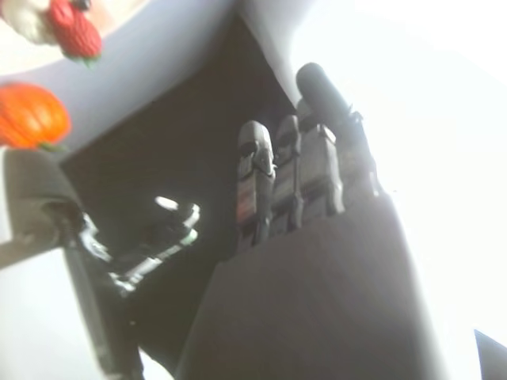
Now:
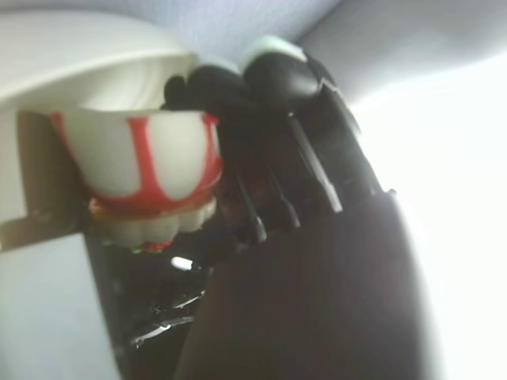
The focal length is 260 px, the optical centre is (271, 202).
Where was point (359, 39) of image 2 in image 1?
out of view
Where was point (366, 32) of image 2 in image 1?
out of view
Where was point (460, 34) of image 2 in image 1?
out of view
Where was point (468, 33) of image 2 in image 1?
out of view
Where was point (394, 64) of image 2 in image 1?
out of view
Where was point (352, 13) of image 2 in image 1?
out of view
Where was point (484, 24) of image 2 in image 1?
out of view
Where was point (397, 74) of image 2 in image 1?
out of view
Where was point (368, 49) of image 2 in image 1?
out of view
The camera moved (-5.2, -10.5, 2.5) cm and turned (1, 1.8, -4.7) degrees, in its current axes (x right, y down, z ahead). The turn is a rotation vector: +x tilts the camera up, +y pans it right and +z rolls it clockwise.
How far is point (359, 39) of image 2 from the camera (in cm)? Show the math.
Match in image 1: out of view, so can't triangulate
Depth by eye ≈ 28.9 cm
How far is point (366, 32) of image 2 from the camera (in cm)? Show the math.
Match in image 1: out of view, so can't triangulate
Depth by eye ≈ 27.8 cm
